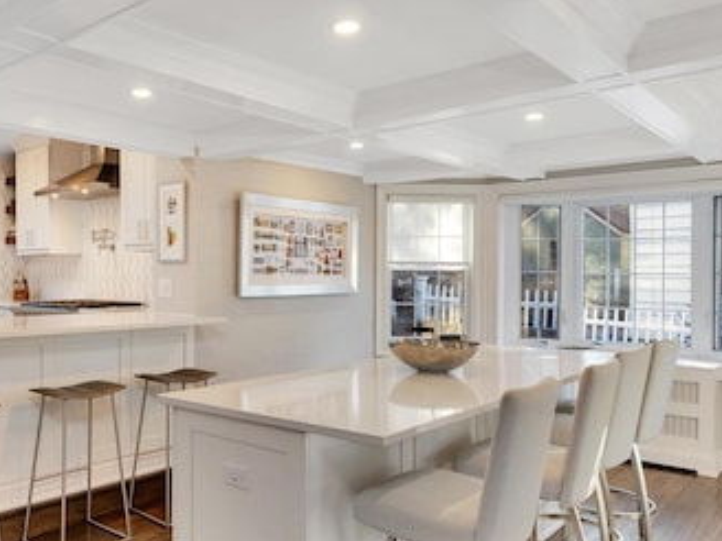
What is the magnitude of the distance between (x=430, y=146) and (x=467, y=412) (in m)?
2.47

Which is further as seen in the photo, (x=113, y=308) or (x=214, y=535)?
(x=113, y=308)

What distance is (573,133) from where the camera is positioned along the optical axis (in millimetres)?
4785

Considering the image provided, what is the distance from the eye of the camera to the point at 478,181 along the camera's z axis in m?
6.00

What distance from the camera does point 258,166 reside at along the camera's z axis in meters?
4.73

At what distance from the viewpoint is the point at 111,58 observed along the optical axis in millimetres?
2434

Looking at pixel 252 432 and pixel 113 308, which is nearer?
pixel 252 432

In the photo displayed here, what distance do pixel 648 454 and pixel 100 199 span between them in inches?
191

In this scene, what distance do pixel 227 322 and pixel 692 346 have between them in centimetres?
338

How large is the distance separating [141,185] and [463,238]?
9.19ft

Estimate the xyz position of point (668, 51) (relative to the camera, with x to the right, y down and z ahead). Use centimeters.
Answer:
(112, -83, 278)

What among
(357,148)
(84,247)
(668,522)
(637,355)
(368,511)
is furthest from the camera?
(84,247)

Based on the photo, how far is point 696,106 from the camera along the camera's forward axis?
4.05 m

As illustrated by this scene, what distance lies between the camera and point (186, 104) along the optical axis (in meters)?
3.55

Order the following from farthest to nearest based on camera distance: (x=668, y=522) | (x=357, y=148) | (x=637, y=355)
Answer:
1. (x=357, y=148)
2. (x=668, y=522)
3. (x=637, y=355)

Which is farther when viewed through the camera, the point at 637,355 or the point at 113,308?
the point at 113,308

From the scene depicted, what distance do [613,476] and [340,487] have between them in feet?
11.2

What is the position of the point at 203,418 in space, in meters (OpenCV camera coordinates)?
(-0.56, 0.52, 2.32)

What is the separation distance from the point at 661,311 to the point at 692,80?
94.9 inches

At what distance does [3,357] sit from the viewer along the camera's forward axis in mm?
3140

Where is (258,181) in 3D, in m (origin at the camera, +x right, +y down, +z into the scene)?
(-0.74, -0.64, 4.74)

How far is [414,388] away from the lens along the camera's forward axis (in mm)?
2723

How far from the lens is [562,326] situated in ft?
19.4
